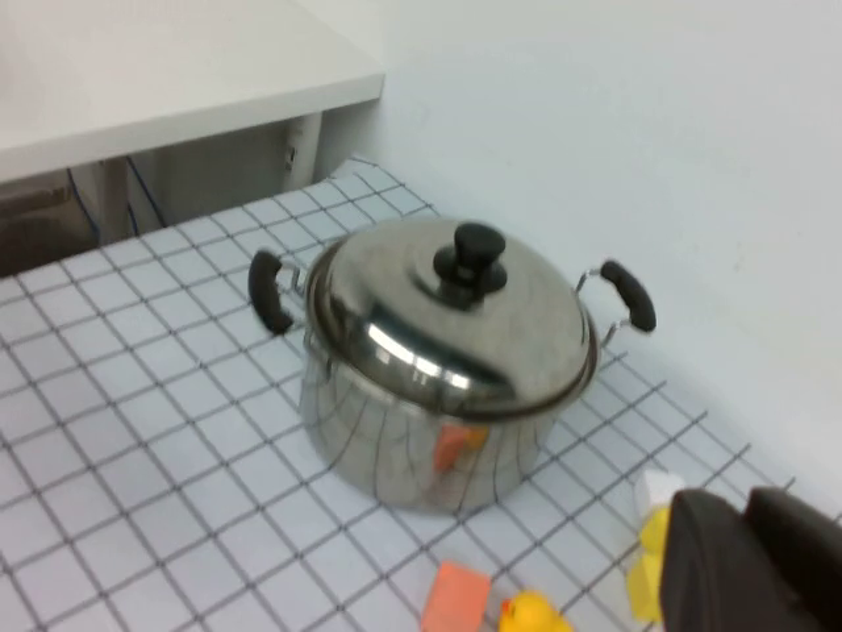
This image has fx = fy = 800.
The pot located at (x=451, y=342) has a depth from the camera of 21.2 in.
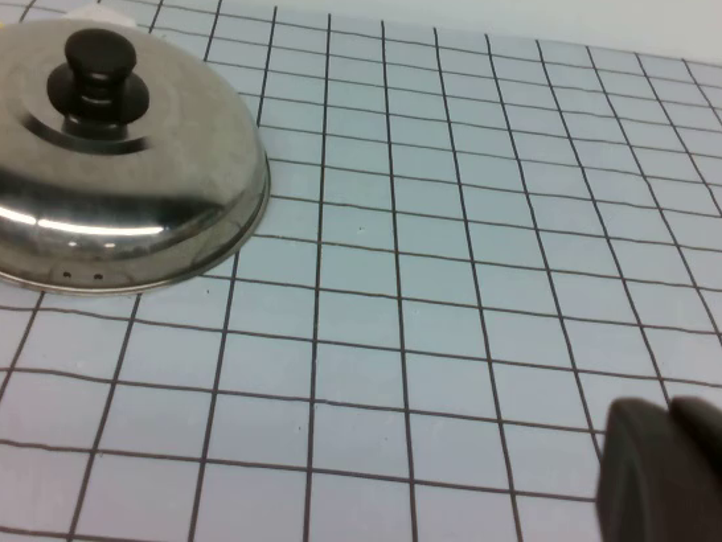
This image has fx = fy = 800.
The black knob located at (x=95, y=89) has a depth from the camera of 17.5 in.
